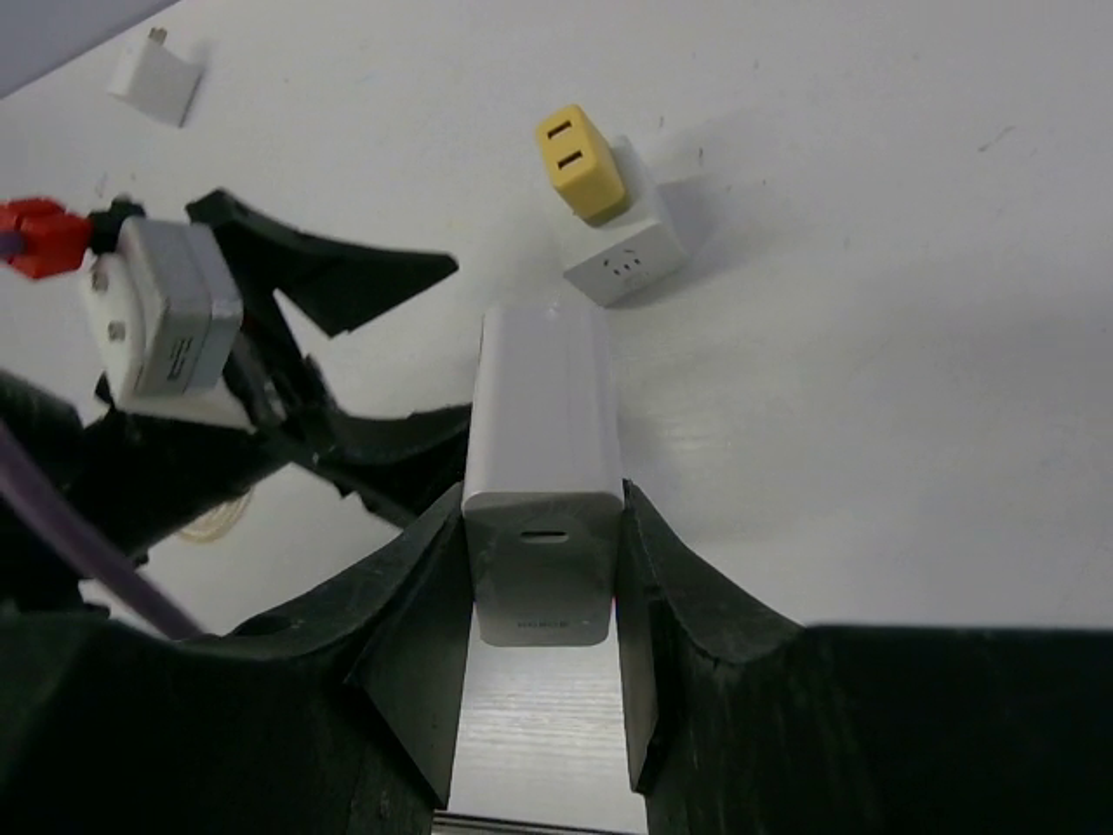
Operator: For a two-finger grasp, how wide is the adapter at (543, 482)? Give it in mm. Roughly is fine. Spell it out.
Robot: Twenty-eight millimetres.
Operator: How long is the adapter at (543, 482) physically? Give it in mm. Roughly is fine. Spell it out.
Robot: Seventy-four millimetres.
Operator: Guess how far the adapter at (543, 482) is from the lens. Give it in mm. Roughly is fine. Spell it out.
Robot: One hundred nineteen millimetres.
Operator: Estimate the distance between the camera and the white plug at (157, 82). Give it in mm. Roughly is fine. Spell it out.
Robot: Five hundred ninety-eight millimetres.
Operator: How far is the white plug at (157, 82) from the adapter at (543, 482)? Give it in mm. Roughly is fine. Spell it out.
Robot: Six hundred seventy-three millimetres.
